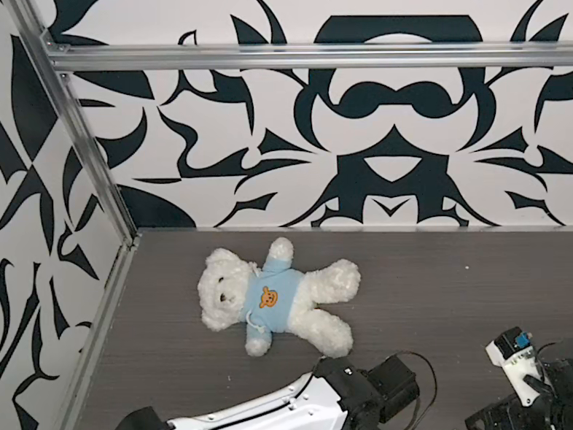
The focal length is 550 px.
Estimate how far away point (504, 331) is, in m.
0.687
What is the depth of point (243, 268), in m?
1.032
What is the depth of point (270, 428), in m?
0.516
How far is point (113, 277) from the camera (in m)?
1.212
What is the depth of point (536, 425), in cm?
65.7
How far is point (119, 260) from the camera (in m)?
1.242
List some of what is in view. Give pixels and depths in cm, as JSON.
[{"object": "white teddy bear blue shirt", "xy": [266, 298], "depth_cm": 100.9}]
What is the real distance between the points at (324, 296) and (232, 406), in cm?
49.5
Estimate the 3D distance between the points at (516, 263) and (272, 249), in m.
0.538
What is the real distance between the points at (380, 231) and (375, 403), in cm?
68.7
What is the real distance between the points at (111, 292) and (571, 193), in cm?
101.7
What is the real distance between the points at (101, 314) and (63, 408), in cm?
21.4
